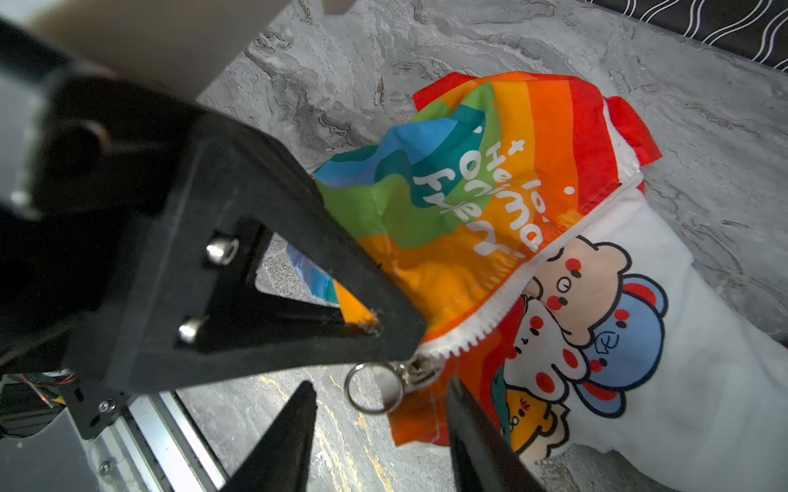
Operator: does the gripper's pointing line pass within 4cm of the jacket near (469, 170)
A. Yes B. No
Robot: B.
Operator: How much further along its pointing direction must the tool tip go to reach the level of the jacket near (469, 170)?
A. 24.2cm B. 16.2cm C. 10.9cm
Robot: B.
